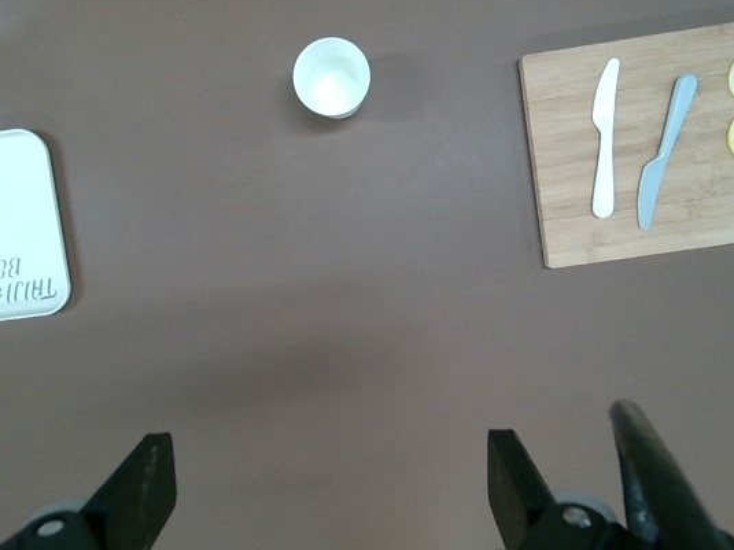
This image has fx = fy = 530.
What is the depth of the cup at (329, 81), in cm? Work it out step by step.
True size ≈ 8.1 cm
Edge pixels: (319, 112), (343, 39)
Size in the image = √((343 - 319)² + (112 - 39)²) = 77 px
Depth = focal length × true size / size in the image = 530 × 8.1 / 77 = 55.8 cm
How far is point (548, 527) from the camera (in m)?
0.101
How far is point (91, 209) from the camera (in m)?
0.623
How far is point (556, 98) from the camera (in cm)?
58.3
